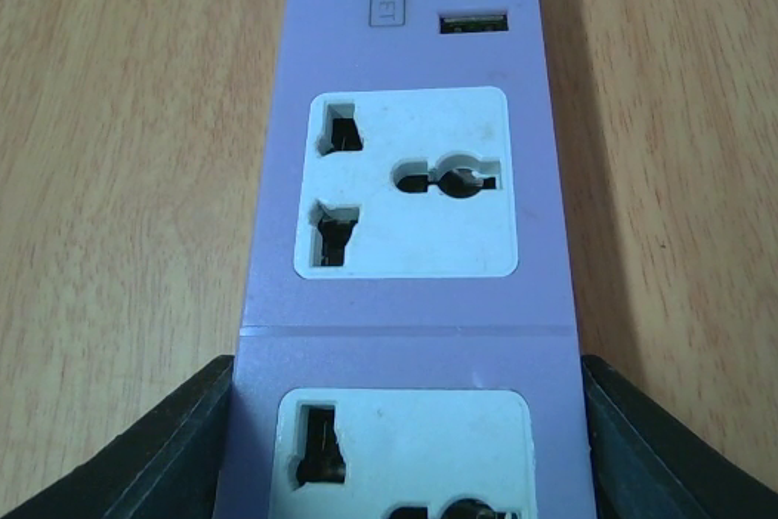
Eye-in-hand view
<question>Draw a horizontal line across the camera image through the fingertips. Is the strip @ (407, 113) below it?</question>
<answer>no</answer>
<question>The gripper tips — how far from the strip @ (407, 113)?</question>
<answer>4.5 centimetres</answer>
